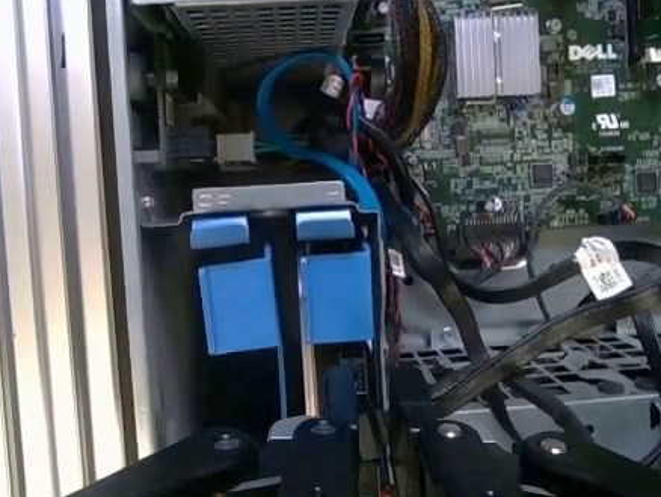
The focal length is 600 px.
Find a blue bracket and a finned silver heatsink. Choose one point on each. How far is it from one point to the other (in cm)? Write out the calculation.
Blue bracket: at (338, 280), depth: about 17.4 cm
Finned silver heatsink: at (498, 41), depth: about 30.2 cm
Gap across the image: about 13.5 cm
Depth gap = 30.2 - 17.4 = 12.8 cm
Straight-line distance = sqrt(gap across the image^2 + depth gap^2) = sqrt(13.5^2 + 12.8^2) = 18.6 cm
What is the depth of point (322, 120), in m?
0.24
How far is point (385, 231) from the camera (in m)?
0.22
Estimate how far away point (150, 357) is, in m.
0.16
